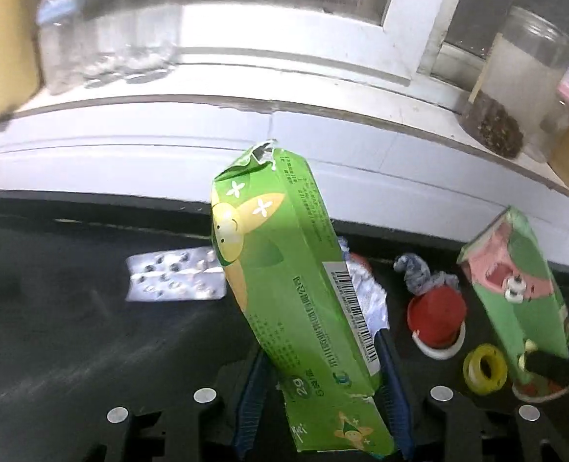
Distance of the green carton seen at [299, 298] from the lens? Report lengths in inches. Just the number.
Answer: 3.8
Does the gap between the lens and the spot at pixel [472, 424] exceed 4 in?
Answer: no
Can you tell me which is farther away, the spot at pixel [291, 23] or the spot at pixel [123, 233]?
Answer: spot at pixel [123, 233]
How far away from the viewer does the spot at pixel [353, 15] sit? Report lengths in inches. Just the number.
Answer: 9.8
Distance of the spot at pixel [353, 15] relative to the green carton seen at [299, 298]? Report lengths in inches. Just the number.
Answer: 11.7
What distance is the spot at pixel [293, 193] from the camera at? Report lengths in inches. Just the number.
Answer: 4.3
Depth estimate for the spot at pixel [331, 302], please. Report lengths in inches. Just the number.
Answer: 3.6
In this photo, does the spot at pixel [223, 94] lie less than 6 in from the point the shot was taken from?
Answer: no
